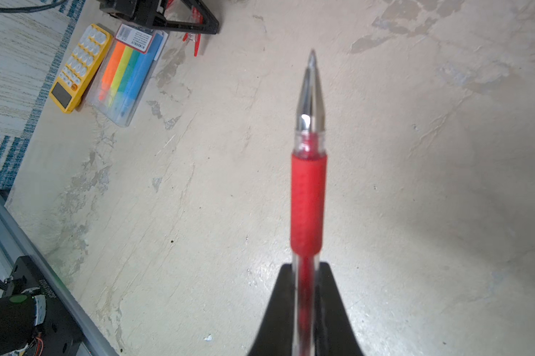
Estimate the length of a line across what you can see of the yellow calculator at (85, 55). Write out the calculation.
Actual size ≈ 14.1 cm
Opposite edges: (58, 106), (101, 28)
Apparent size = sqrt((101 - 58)^2 + (106 - 28)^2) = 89 px
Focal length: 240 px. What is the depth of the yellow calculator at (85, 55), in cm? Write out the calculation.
Distance = focal length * actual size / apparent size = 240 * 14.1 / 89 = 38.0 cm
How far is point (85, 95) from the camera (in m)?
0.406
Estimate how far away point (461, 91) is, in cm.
18.4
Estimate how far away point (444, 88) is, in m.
0.189
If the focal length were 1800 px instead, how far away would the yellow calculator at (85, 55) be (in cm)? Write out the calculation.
Distance = focal length * actual size / apparent size = 1800 * 14.1 / 89 = 285.2 cm
